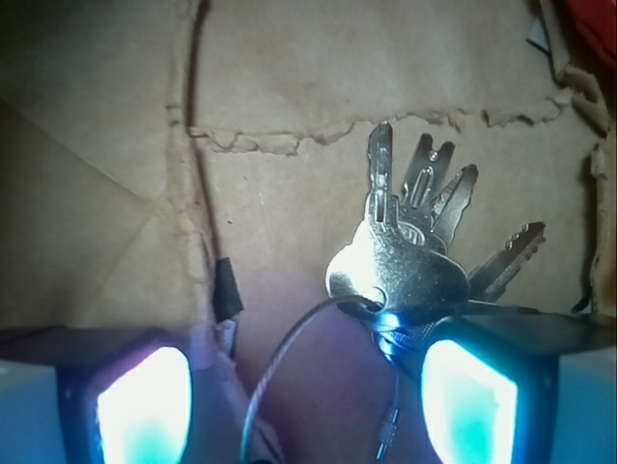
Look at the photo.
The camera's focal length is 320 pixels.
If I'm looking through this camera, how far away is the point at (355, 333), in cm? About 7.9 cm from the camera.
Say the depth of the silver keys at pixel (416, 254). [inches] Close to 3.1 in.
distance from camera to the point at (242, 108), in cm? It's roughly 8.0 cm from the lens.
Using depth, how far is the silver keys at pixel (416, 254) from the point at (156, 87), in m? It's about 0.078 m.
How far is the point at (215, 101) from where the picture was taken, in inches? Looks like 3.2 in.
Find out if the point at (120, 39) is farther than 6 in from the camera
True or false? False
